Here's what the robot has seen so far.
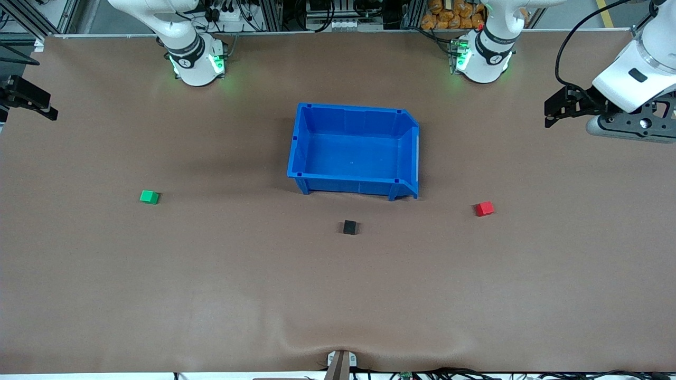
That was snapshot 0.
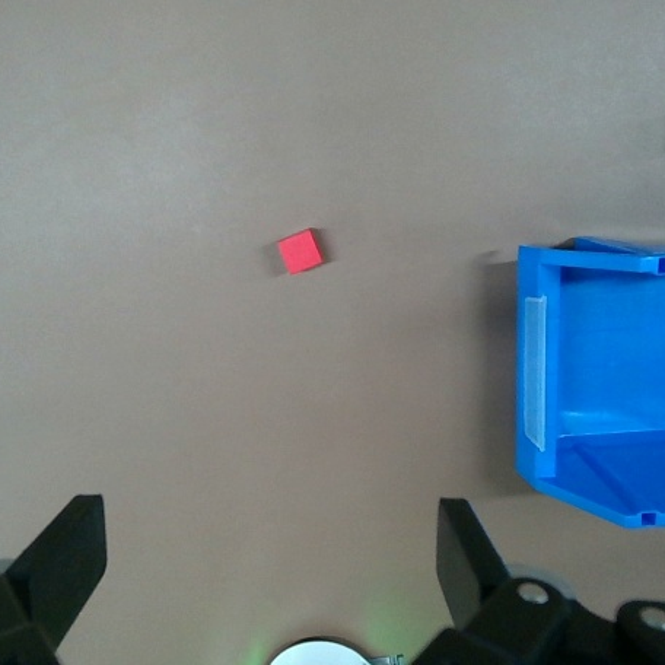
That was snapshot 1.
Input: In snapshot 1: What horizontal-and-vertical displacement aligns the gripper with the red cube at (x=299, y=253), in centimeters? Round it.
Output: 0 cm right / 9 cm up
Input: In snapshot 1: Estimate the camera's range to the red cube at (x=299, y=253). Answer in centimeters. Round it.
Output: around 57 cm
